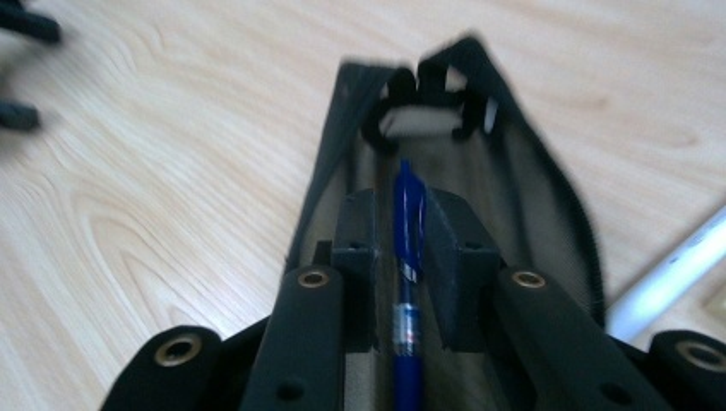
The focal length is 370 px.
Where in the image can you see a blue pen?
[408, 257]

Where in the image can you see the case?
(531, 197)

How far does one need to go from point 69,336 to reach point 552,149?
0.894 feet

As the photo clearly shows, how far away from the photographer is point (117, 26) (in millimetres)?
315

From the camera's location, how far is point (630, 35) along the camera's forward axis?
0.21 m

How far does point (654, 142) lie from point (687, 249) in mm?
59

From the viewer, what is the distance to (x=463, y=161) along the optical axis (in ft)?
0.64

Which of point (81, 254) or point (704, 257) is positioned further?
point (81, 254)

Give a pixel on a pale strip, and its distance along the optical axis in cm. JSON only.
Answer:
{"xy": [672, 261], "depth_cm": 14.8}

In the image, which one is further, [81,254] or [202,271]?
[81,254]

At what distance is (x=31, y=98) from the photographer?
0.29 m

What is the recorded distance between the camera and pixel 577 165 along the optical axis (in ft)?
0.60

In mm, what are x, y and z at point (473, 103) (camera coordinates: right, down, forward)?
(52, -47, 173)

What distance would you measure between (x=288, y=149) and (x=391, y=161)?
6.4 cm

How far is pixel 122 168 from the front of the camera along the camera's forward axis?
0.24 m

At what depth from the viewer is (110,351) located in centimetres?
19.0

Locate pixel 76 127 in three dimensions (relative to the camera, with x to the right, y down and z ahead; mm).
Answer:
(-209, -57, 270)

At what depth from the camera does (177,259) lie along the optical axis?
20.5 centimetres

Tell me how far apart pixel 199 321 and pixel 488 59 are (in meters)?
0.18

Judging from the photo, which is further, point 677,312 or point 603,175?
point 603,175
